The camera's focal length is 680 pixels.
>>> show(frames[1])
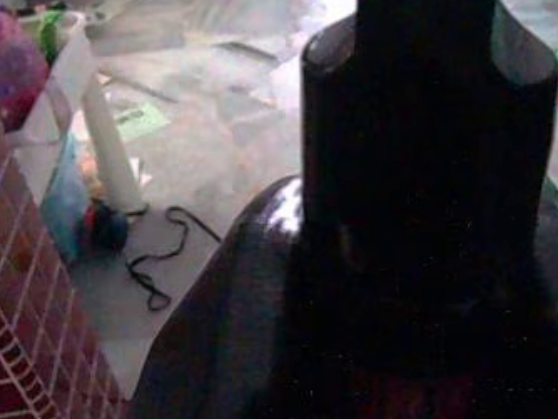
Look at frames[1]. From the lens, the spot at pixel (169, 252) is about one hundred twenty-three centimetres away.
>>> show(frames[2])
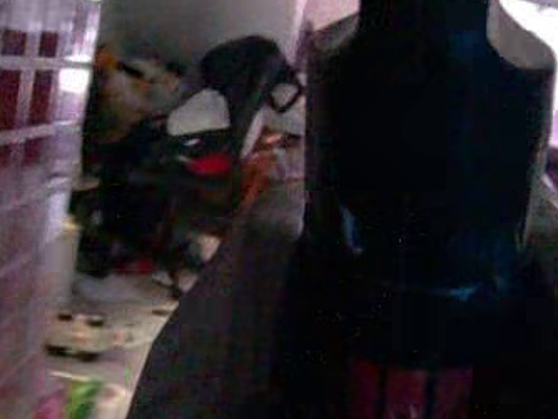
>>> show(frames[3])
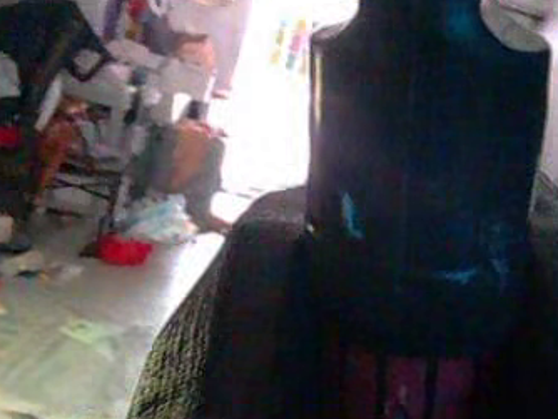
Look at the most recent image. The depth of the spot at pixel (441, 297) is six centimetres.
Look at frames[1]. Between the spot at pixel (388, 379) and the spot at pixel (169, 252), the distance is one hundred eighteen centimetres.
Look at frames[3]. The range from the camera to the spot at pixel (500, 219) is six centimetres.
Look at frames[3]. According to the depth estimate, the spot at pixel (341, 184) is six centimetres from the camera.
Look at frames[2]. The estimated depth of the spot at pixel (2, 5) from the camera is forty-one centimetres.
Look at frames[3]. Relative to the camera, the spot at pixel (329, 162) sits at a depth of six centimetres.
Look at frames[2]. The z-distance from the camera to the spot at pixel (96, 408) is one hundred nine centimetres.
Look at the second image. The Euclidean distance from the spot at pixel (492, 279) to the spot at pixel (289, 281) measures two centimetres.
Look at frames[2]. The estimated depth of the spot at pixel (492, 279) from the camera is six centimetres.
